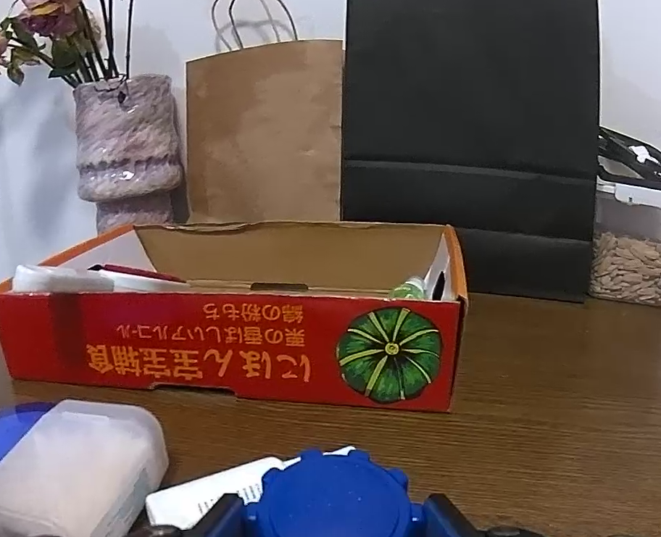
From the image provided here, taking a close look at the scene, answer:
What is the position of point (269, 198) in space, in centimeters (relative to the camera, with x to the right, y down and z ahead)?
(-6.9, -8.2, 61.9)

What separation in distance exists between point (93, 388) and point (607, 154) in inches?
20.44

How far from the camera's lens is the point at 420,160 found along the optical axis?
536 millimetres

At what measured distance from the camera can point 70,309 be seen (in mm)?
331

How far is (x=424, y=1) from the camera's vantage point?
499mm

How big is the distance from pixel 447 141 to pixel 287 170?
0.605 ft

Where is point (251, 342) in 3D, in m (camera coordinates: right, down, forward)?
(-0.047, 0.043, 0.316)

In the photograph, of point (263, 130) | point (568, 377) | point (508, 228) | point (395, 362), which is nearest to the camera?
point (395, 362)

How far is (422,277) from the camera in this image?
1.708 feet

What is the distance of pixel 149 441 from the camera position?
227mm

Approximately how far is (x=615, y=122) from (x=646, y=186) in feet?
0.450

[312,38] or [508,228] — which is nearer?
[508,228]

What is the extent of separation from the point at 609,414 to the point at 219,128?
52.9cm

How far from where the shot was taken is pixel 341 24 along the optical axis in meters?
0.626

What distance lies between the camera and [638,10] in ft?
1.745

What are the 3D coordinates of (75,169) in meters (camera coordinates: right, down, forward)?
(-0.392, -0.169, 0.765)

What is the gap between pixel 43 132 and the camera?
76.1cm

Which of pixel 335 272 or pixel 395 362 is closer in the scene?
pixel 395 362

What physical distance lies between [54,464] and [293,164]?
0.456m

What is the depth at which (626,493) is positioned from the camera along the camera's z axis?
0.228m

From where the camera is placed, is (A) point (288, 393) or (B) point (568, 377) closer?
(A) point (288, 393)

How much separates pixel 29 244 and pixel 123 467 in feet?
2.501

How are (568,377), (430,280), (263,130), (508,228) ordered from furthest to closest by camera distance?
(263,130) → (508,228) → (430,280) → (568,377)
